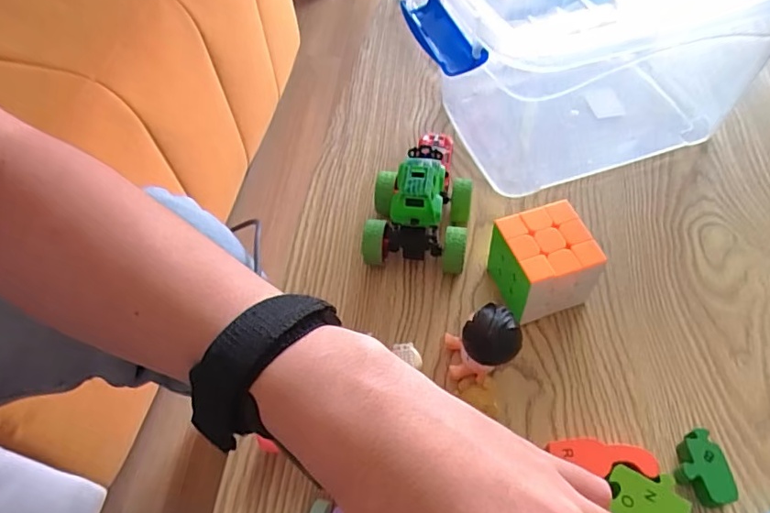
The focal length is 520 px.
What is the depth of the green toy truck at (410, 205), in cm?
38.7
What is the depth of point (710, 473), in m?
0.296
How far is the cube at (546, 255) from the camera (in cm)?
36.3
